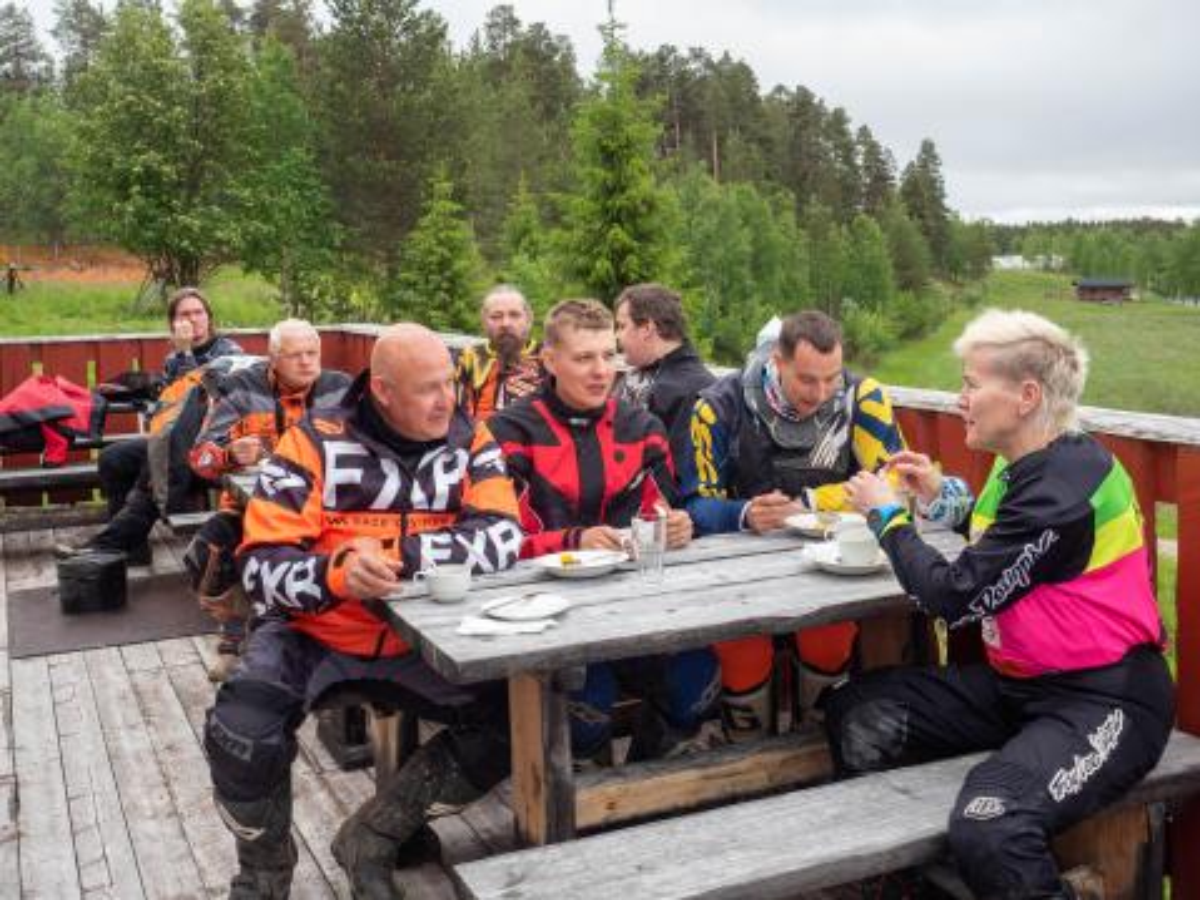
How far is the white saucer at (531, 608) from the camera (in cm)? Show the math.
Opposite edges: (481, 610), (570, 604)
Physical size ~ 18.9 cm
Size in pixels = sqrt((570 - 481)**2 + (610 - 604)**2) = 89 px
Focal length ~ 1230 px
Distance from the camera = focal length * physical size / size in pixels = 1230 * 18.9 / 89 = 261.2 cm
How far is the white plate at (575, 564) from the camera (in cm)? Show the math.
Opposite edges: (534, 564), (629, 559)
Physical size ~ 22.7 cm
Size in pixels = sqrt((629 - 534)**2 + (564 - 559)**2) = 95 px
Distance from the camera = focal length * physical size / size in pixels = 1230 * 22.7 / 95 = 293.9 cm
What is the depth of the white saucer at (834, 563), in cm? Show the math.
Opposite edges: (802, 553), (888, 566)
Physical size ~ 20.8 cm
Size in pixels = sqrt((888 - 802)**2 + (566 - 553)**2) = 87 px
Distance from the camera = focal length * physical size / size in pixels = 1230 * 20.8 / 87 = 294.1 cm
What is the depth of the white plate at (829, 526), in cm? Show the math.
Opposite edges: (786, 522), (865, 522)
Physical size ~ 21.2 cm
Size in pixels = 865 - 786 = 79 px
Distance from the camera = focal length * physical size / size in pixels = 1230 * 21.2 / 79 = 330.1 cm
